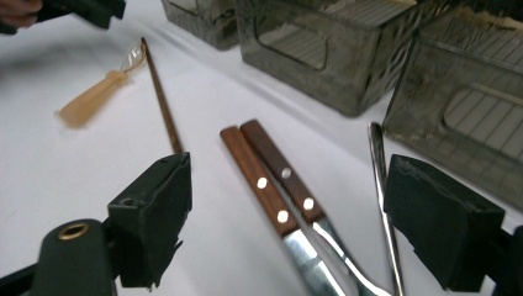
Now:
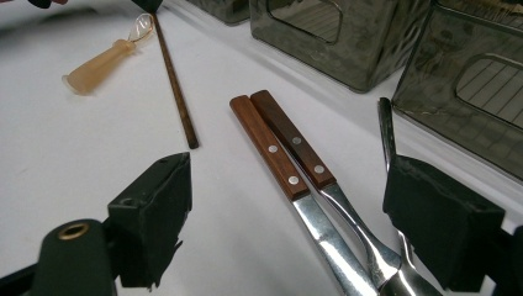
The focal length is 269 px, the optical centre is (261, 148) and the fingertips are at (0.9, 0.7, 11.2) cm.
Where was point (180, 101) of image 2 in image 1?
[172, 131]
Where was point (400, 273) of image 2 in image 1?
out of view
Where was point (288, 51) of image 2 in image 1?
[278, 75]
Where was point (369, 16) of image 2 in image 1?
[354, 44]
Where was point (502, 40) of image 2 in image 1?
[483, 70]
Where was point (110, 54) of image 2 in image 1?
[102, 86]
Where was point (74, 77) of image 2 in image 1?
[66, 111]
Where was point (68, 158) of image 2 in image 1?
[59, 197]
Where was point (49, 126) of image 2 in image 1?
[41, 164]
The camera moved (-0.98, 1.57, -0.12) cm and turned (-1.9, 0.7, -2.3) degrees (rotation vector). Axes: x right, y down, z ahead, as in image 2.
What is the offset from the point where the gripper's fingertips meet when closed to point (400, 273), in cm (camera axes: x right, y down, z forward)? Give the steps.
In image 1: out of view, so can't triangulate
Estimated depth ≈ 12.9 cm
Right of the camera = (x − centre x) × depth / focal length = (400 − 261) × 12.9 / 269 = 6.7 cm
Down from the camera = (y − centre y) × depth / focal length = (273 − 148) × 12.9 / 269 = 6.0 cm
Offset = (right, down, depth) − fingertips = (6.7, 6.0, 12.9) − (0.9, 0.7, 11.2) = (5.8, 5.3, 1.7) cm
Between the fingers? no
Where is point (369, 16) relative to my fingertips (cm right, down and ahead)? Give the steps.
In image 1: (354, 44)
Lens distortion: small
With the camera's turn undone = (354, 44) rotated by (1.9, -0.7, 2.3) degrees = (356, 38)
Disparity in y = 38 − 16 = 22 px
Pixels from centre = 38 − 148 = -110 px
Depth = (focal length × move down − pixels from centre × move ahead) / disparity = (269 × 1.57 − (-110) × (-0.12)) / 22 = (422.33 − 13.2) / 22 = 409.13 / 22 = 18.6 cm
Right of the camera = (x − centre x) × depth / focal length = (369 − 261) × 18.6 / 269 = 7.5 cm
Down from the camera = (y − centre y) × depth / focal length = (16 − 148) × 18.6 / 269 = -9.1 cm
Offset = (right, down, depth) − fingertips = (7.5, -9.1, 18.6) − (0.9, 0.7, 11.2) = (6.6, -9.8, 7.4) cm
Between the fingers? no
